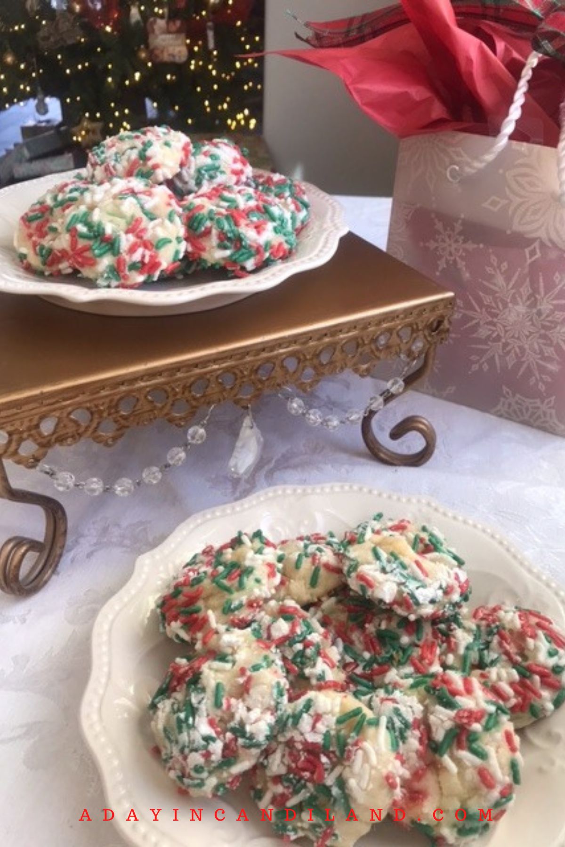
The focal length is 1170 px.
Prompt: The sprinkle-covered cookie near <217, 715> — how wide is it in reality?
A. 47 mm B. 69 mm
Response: A. 47 mm

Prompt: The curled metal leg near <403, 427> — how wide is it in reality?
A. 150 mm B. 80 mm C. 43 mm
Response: C. 43 mm

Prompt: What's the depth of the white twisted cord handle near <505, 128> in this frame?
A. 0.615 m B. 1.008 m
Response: A. 0.615 m

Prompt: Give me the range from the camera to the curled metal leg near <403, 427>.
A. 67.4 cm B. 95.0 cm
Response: A. 67.4 cm

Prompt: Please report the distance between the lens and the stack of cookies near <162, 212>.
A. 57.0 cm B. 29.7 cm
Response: A. 57.0 cm

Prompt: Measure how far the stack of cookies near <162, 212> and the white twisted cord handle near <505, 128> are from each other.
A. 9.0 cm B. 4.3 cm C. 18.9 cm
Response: C. 18.9 cm

